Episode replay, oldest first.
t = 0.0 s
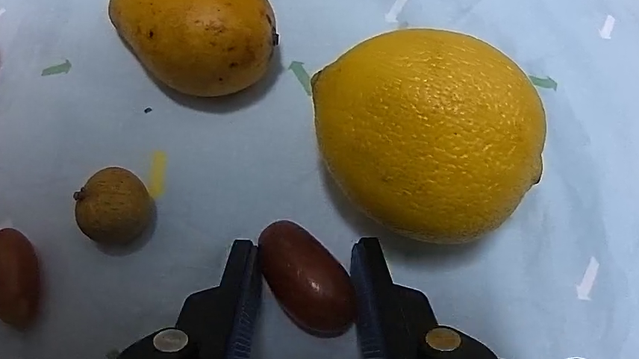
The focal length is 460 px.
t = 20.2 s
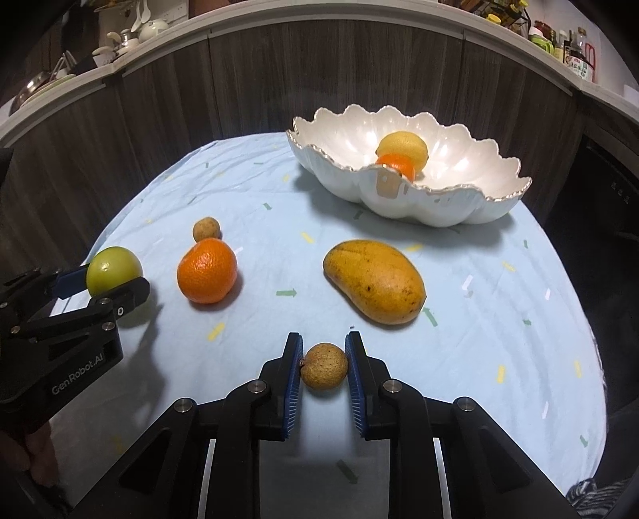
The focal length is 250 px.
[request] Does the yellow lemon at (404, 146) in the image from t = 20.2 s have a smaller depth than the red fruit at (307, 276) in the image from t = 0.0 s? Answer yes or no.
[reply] No
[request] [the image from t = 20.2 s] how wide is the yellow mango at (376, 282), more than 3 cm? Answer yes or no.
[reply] Yes
